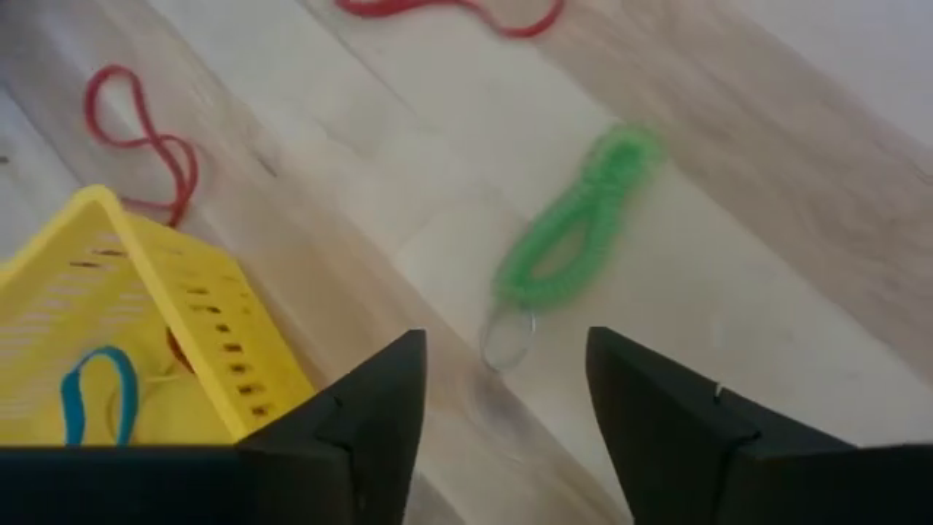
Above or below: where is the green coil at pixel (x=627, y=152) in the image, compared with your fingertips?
above

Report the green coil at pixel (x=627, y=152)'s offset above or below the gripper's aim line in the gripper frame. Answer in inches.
1.5 up

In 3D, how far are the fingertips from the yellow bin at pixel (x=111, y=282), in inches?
5.7

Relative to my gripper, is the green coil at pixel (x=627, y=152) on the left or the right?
right

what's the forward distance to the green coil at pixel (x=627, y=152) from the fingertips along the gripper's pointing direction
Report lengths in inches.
2.3

